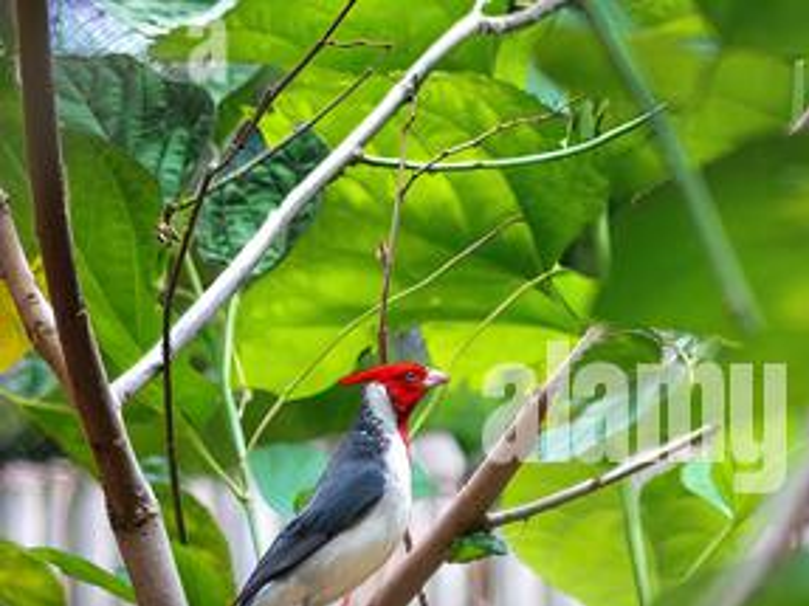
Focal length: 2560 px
the bird depth estimate (centimetres):
100.4
the thin bare branch at (432, 551) depth value (centimetres):
97.6
